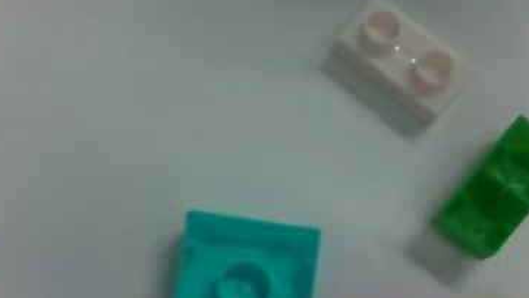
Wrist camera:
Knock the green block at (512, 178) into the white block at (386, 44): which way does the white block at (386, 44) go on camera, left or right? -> left
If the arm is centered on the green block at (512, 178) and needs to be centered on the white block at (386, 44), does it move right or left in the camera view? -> left
